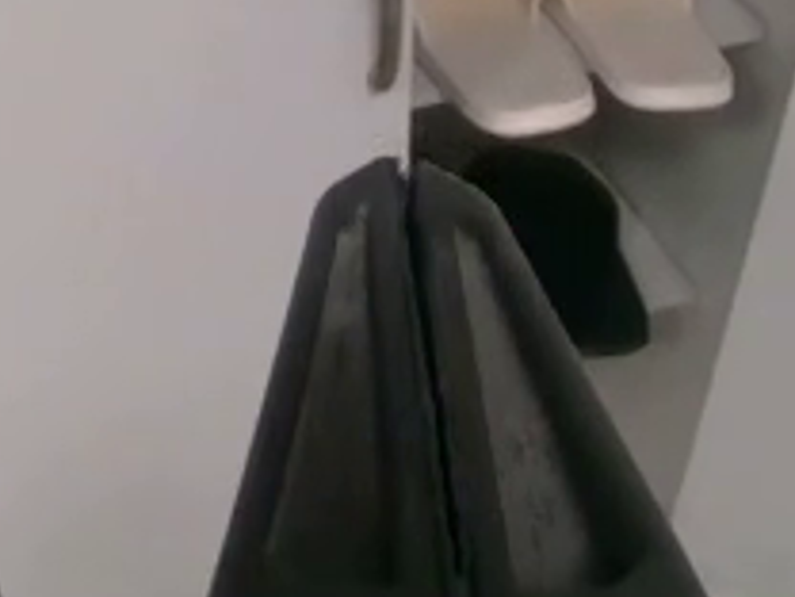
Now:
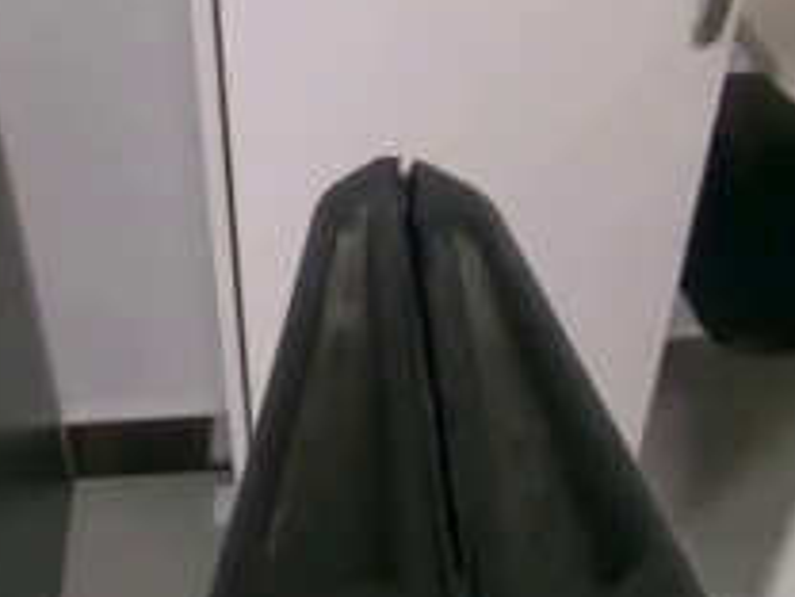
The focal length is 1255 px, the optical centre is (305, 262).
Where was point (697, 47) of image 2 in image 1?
[374, 93]
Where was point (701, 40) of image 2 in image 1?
[376, 85]
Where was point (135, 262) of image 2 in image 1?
out of view
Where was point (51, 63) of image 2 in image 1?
out of view
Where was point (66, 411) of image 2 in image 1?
out of view
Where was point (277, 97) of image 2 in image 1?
out of view
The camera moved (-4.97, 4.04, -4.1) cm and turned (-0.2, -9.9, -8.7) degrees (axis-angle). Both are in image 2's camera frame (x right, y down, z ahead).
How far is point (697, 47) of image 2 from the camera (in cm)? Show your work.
Match in image 1: (374, 93)
Lens distortion: small
With the camera's turn undone = (374, 93) rotated by (0.2, 9.9, 8.7) degrees = (621, 113)
Shift in x = 621 - 697 = -76 px
Pixels from centre = 621 - 305 = 316 px
Depth = (focal length * move right - pixels from centre * move ahead) / shift = (1255 * (-4.97) - 316 * (-4.1)) / (-76) = (-6237.35 - (-1295.6)) / (-76) = -4941.75 / (-76) = 65.0 cm
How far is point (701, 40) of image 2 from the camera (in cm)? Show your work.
Match in image 1: (376, 85)
Lens distortion: small
With the camera's turn undone = (376, 85) rotated by (0.2, 9.9, 8.7) degrees = (625, 106)
Shift in x = 625 - 701 = -76 px
Pixels from centre = 625 - 305 = 320 px
Depth = (focal length * move right - pixels from centre * move ahead) / shift = (1255 * (-4.97) - 320 * (-4.1)) / (-76) = (-6237.35 - (-1312)) / (-76) = -4925.35 / (-76) = 64.8 cm
